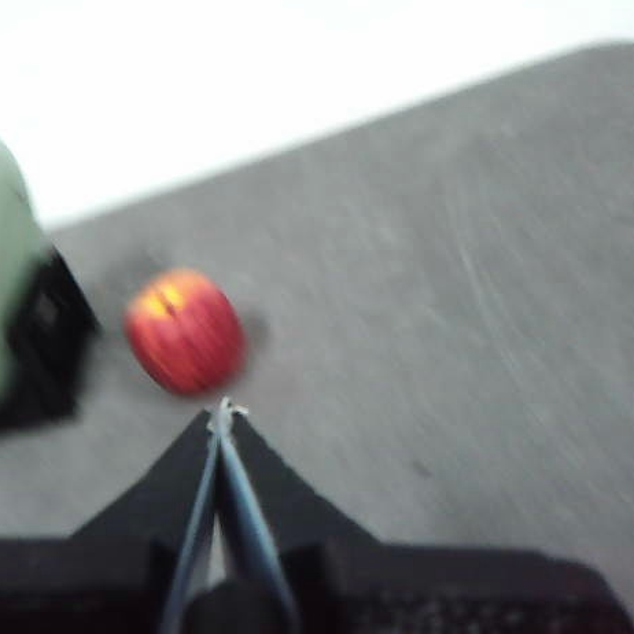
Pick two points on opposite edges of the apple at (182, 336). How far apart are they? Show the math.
Physical span ≈ 6.8 cm
Endpoints: (142, 363), (231, 304)
Apparent span = √((231 − 142)² + (363 − 304)²) = 107 px
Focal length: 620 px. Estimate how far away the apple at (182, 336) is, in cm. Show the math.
Depth = focal length × physical span ÷ apparent span = 620 × 6.8 ÷ 107 = 39.4 cm
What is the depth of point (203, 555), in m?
0.10
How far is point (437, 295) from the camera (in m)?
0.41
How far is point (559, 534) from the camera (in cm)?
25.5
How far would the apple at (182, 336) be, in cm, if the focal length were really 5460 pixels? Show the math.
Depth = focal length × physical span ÷ apparent span = 5460 × 6.8 ÷ 107 = 347.0 cm
